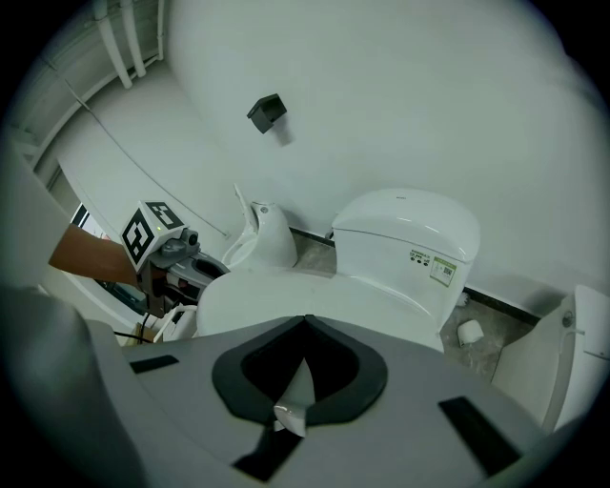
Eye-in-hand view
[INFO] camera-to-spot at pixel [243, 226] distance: 65.7 in
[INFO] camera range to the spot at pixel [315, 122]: 19.3 in
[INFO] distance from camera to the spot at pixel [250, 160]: 42.2 in
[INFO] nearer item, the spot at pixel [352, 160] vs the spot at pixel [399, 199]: the spot at pixel [399, 199]
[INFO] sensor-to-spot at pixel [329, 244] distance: 49.6 in
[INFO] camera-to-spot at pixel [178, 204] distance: 45.9 in
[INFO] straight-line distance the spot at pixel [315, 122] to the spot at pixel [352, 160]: 8.8 in
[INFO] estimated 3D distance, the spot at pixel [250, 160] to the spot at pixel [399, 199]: 47.7 in
